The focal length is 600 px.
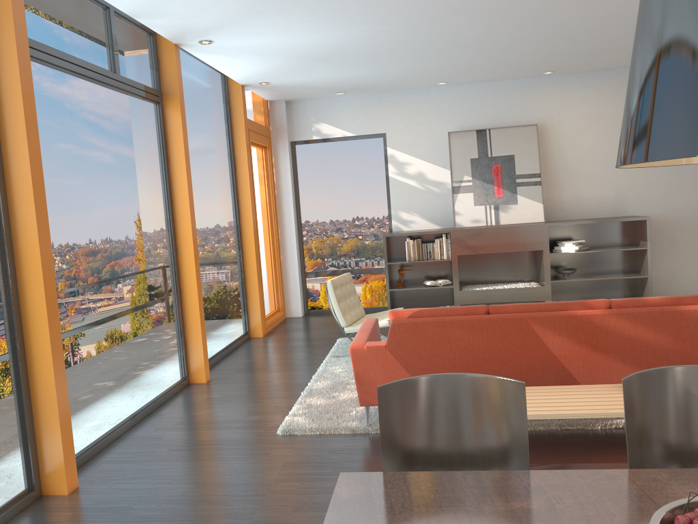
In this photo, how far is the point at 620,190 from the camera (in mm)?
8296

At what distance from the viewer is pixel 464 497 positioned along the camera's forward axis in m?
1.73

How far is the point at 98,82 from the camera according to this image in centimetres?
449

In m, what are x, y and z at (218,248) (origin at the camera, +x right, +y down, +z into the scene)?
(-1.48, -0.10, 6.84)

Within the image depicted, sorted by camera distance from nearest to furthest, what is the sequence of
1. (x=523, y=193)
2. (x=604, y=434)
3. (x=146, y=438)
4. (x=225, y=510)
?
(x=225, y=510), (x=604, y=434), (x=146, y=438), (x=523, y=193)

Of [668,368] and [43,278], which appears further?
[43,278]

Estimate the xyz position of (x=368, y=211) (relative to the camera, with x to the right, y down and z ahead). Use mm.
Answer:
(285, -667, 8861)

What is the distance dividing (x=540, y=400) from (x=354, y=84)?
5.49 m

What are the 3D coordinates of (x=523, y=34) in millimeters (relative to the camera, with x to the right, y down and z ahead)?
(1741, -2220, 6042)

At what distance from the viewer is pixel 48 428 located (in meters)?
3.53

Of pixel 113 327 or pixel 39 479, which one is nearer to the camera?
pixel 39 479

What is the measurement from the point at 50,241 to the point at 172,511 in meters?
1.68

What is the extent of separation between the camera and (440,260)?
8.03 meters

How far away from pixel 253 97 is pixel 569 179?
14.8 ft

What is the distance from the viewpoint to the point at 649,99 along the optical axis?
1.12 m

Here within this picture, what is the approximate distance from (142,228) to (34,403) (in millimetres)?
1894

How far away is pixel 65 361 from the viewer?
3.92m

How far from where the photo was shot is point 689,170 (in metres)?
8.16

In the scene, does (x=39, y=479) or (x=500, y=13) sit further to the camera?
(x=500, y=13)

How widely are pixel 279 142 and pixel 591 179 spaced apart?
4407 millimetres

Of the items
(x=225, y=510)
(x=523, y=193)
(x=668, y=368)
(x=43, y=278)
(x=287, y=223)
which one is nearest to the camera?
(x=668, y=368)

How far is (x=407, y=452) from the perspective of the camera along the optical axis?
6.67ft

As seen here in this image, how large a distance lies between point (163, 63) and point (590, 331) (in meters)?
4.26
